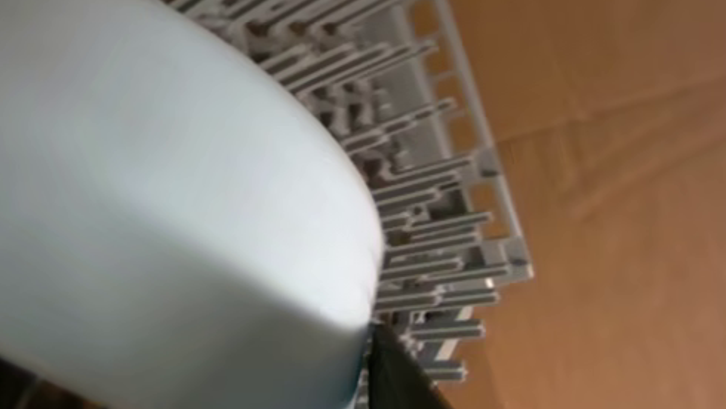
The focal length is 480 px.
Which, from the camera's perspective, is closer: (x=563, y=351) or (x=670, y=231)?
(x=670, y=231)

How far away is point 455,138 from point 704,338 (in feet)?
1.073

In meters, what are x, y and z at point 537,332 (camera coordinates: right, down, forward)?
(0.205, 0.152, 0.596)

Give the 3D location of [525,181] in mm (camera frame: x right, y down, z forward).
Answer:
(177, -26, 549)

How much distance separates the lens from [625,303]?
546 millimetres

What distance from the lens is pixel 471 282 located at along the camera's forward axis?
487mm

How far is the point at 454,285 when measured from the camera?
1.576 ft

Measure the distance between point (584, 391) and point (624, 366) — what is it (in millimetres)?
58

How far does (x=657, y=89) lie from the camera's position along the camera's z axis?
47.6cm

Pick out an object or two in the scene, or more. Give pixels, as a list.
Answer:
- light blue bowl (100, 194)

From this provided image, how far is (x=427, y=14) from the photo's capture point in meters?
0.463

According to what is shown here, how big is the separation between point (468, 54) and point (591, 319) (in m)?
0.326

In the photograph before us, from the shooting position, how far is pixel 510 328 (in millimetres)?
608

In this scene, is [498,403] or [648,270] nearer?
[648,270]

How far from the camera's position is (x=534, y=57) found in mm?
509

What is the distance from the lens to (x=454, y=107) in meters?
0.483

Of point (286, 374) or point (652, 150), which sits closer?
point (286, 374)

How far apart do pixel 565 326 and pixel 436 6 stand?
385 millimetres
